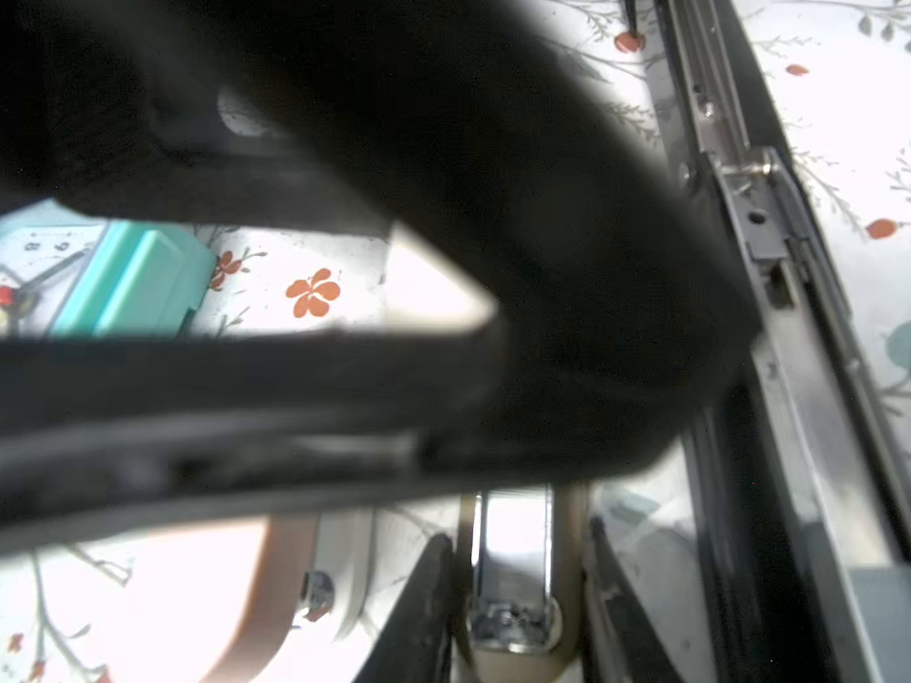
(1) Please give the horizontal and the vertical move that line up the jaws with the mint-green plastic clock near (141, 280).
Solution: Left 9.9cm / up 4.1cm.
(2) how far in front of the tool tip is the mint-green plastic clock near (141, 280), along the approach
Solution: 4.7cm.
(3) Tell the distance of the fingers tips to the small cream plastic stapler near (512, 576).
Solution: 1.9cm.
